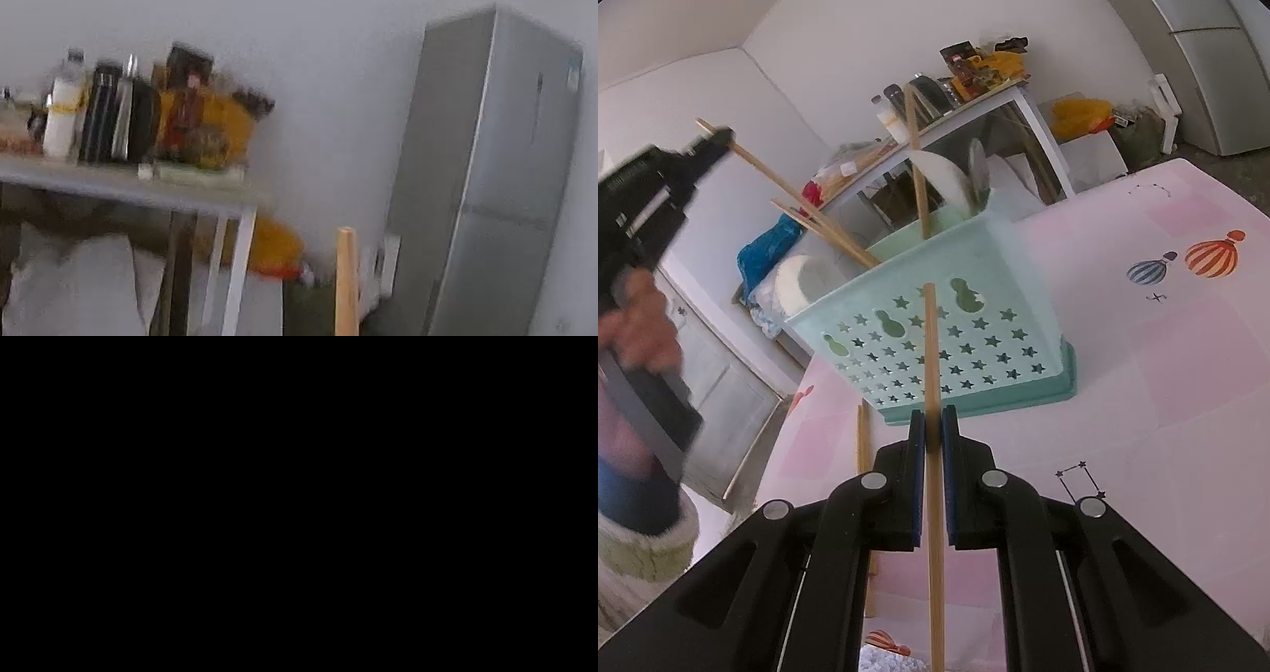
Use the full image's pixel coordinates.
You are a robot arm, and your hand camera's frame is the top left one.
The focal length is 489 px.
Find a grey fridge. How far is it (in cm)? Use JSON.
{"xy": [481, 227], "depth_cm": 200.3}
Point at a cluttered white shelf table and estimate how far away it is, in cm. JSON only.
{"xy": [69, 179], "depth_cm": 86.4}
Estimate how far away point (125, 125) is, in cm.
101.1
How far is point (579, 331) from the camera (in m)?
2.015
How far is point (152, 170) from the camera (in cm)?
100.4
